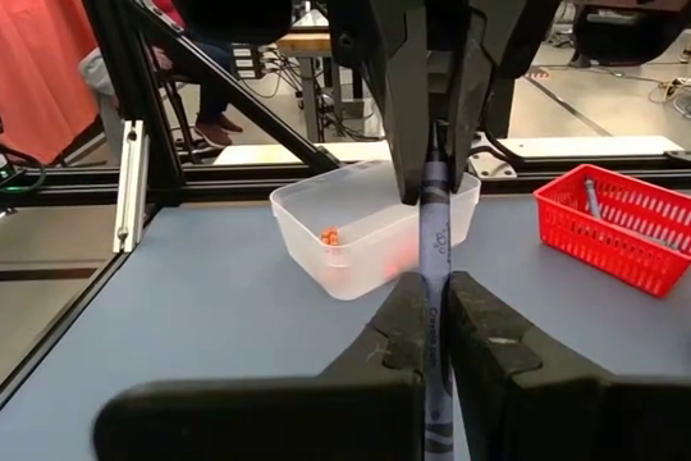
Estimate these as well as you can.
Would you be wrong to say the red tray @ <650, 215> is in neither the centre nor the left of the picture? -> No
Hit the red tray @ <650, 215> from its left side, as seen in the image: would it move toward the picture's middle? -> No
